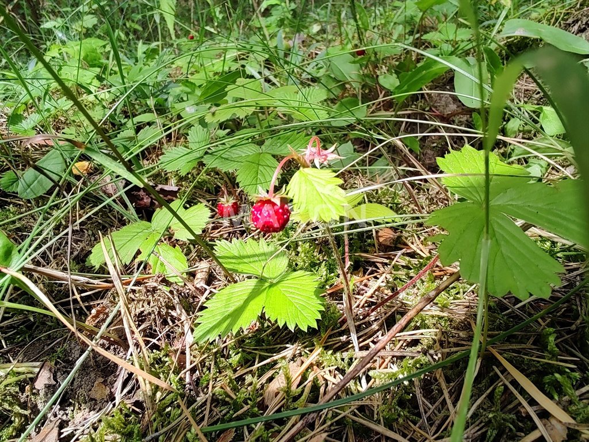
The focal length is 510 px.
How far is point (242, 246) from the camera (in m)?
0.18
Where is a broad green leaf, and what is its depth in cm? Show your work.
Location: (503, 252)
Edge pixels: (433, 213), (558, 284)
Size in the image = sqrt((558 - 433)^2 + (284 - 213)^2) = 144 px
Actual size: about 3.8 cm
Depth = focal length * actual size / size in the image = 510 * 3.8 / 144 = 13.5 cm
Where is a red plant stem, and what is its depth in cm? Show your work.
Location: (404, 286)
Edge pixels: (364, 317), (439, 256)
Size in the image = sqrt((439 - 364)^2 + (317 - 256)^2) = 97 px
Actual size: about 3.1 cm
Depth = focal length * actual size / size in the image = 510 * 3.1 / 97 = 16.3 cm
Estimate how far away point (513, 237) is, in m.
0.14
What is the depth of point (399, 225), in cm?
20.5
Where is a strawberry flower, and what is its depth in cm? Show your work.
Location: (318, 152)
Edge pixels: (303, 149), (342, 157)
Size in the image = sqrt((342 - 303)^2 + (157 - 149)^2) = 40 px
Actual size: about 1.2 cm
Depth = focal length * actual size / size in the image = 510 * 1.2 / 40 = 15.3 cm
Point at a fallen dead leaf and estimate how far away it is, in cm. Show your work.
Location: (280, 383)
Edge pixels: (264, 402), (299, 361)
Size in the image = sqrt((299 - 264)^2 + (402 - 361)^2) = 54 px
Actual size: about 1.7 cm
Depth = focal length * actual size / size in the image = 510 * 1.7 / 54 = 16.1 cm
